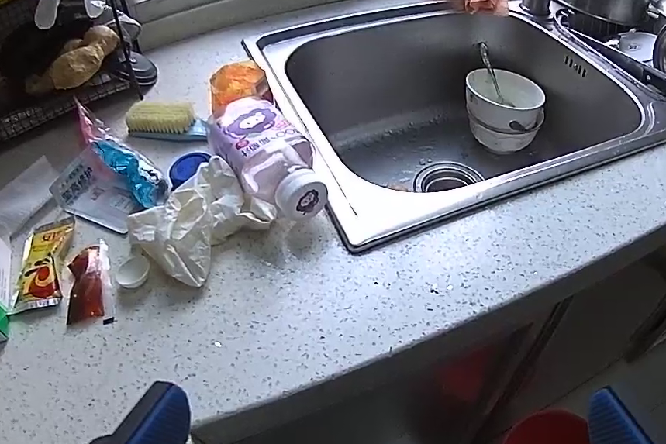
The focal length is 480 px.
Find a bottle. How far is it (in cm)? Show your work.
Location: (262, 148)
Edge pixels: (242, 188), (299, 132)
Apparent size = √((299 - 242)² + (188 - 132)²) = 80 px
Physical size ≈ 6.4 cm
Depth = focal length · physical size / apparent size = 480 · 6.4 / 80 = 38.4 cm
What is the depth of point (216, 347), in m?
0.31
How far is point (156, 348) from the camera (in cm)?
30.9
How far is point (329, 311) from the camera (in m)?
0.33
